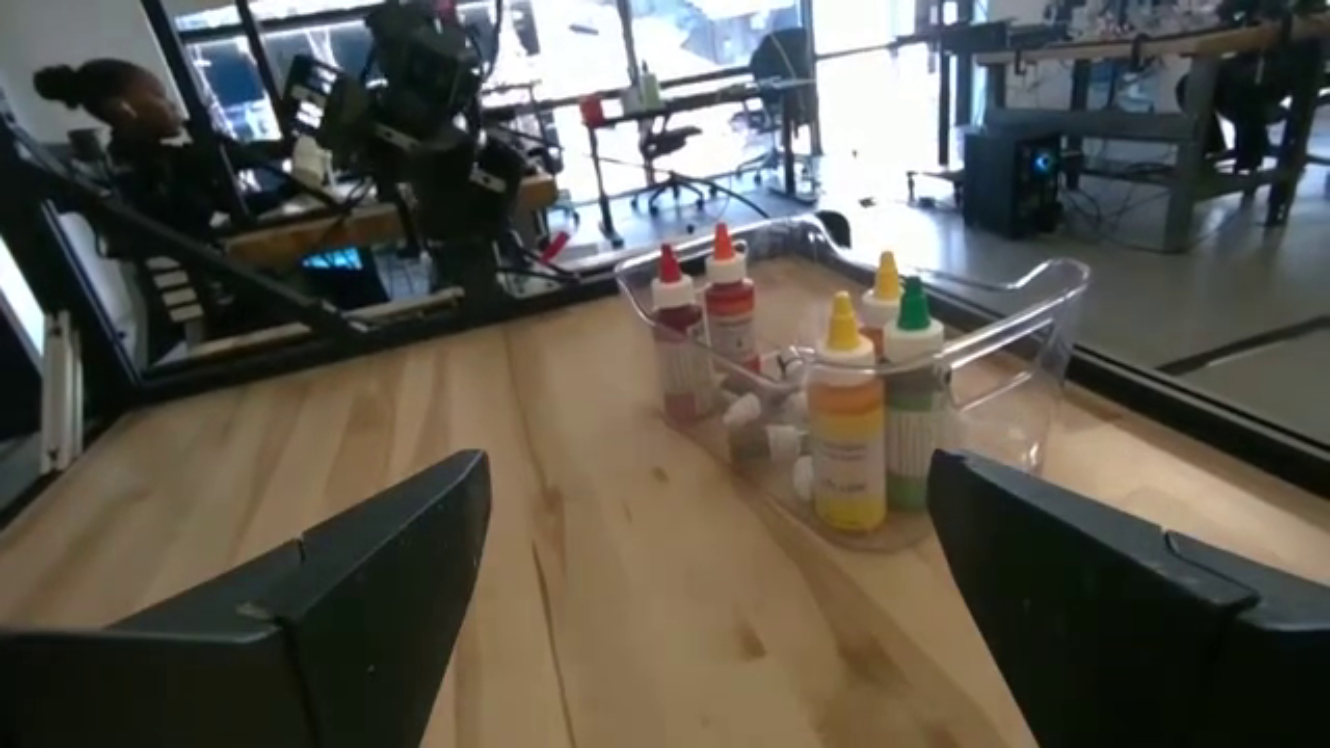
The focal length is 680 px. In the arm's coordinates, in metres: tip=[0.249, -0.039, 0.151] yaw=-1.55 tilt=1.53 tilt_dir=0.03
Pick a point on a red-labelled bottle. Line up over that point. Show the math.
Red-labelled bottle: at (680, 321)
Spot straight below the gripper: below the image
Offset right in the image ≈ -0.014 m
Offset up in the image ≈ 0.337 m
Image right, in the arm's axes = (cos(yaw), sin(yaw)) = (cos(-1.55), sin(-1.55)) = (0.021, -1.000)
Image up, in the arm's axes = (-sin(yaw), cos(yaw)) = (1.000, 0.021)
Move = offset right × image right + offset up × image up = -0.014 × (0.021, -1.000) + 0.337 × (1.000, 0.021) = (0.337, 0.021) m
New position = tip + move = (0.249, -0.039) + (0.337, 0.021) = (0.586, -0.018) m
Distance to move = √(0.337² + 0.021²) = 0.338 m
Already lined up (within 0.02 m)? 0.338 ≥ 0.02, so no
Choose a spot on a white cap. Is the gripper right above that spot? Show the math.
White cap: at (728, 271)
Spot straight below the gripper: below the image
Offset right in the image ≈ 0.024 m
Offset up in the image ≈ 0.366 m
Image right, in the arm's axes = (cos(yaw), sin(yaw)) = (cos(-1.55), sin(-1.55)) = (0.021, -1.000)
Image up, in the arm's axes = (-sin(yaw), cos(yaw)) = (1.000, 0.021)
Move = offset right × image right + offset up × image up = 0.024 × (0.021, -1.000) + 0.366 × (1.000, 0.021) = (0.367, -0.016) m
New position = tip + move = (0.249, -0.039) + (0.367, -0.016) = (0.616, -0.055) m
Distance to move = √(0.367² + (-0.016)²) = 0.367 m
Lined up (within 0.02 m)? 0.367 ≥ 0.02, so no
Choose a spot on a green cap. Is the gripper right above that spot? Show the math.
Green cap: at (911, 321)
Spot straight below the gripper: below the image
Offset right in the image ≈ 0.098 m
Offset up in the image ≈ 0.215 m
Image right, in the arm's axes = (cos(yaw), sin(yaw)) = (cos(-1.55), sin(-1.55)) = (0.021, -1.000)
Image up, in the arm's axes = (-sin(yaw), cos(yaw)) = (1.000, 0.021)
Move = offset right × image right + offset up × image up = 0.098 × (0.021, -1.000) + 0.215 × (1.000, 0.021) = (0.217, -0.093) m
New position = tip + move = (0.249, -0.039) + (0.217, -0.093) = (0.466, -0.132) m
Distance to move = √(0.217² + (-0.093)²) = 0.236 m
Lined up (within 0.02 m)? 0.236 ≥ 0.02, so no
